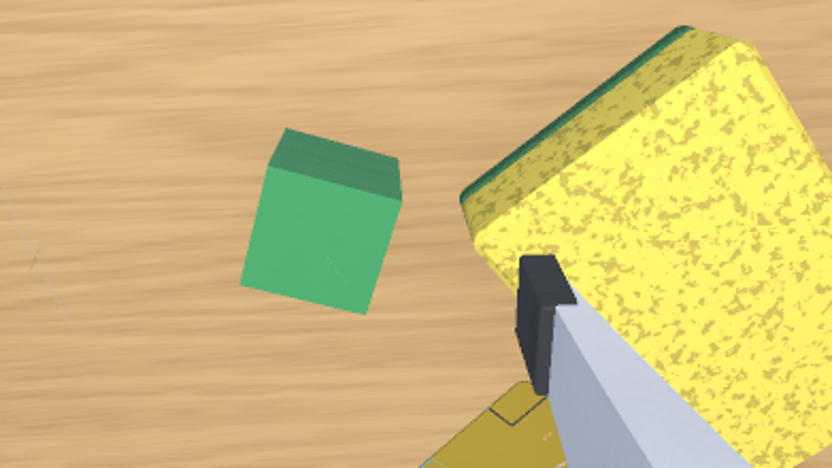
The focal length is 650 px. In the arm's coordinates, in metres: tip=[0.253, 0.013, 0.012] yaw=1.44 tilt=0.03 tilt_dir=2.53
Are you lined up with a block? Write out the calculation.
Block: pixel (324, 222)
Where the gripper would land: (264, 249)
Gap right in the image ≈ 0.013 m
Gap up in the image ≈ 0.007 m
Image right, in the arm's axes = (cos(yaw), sin(yaw)) = (cos(1.44), sin(1.44)) = (0.130, 0.991)
Image up, in the arm's axes = (-sin(yaw), cos(yaw)) = (-0.991, 0.130)
Move = gap right × image right + gap up × image up = 0.013 × (0.130, 0.991) + 0.007 × (-0.991, 0.130) = (-0.005, 0.014) m
Target = tip + move = (0.253, 0.013) + (-0.005, 0.014) = (0.248, 0.027) m
Length of the move = √((-0.005)² + 0.014²) = 0.015 m
Lined up (within 0.02 m)? 0.015 < 0.02, so yes
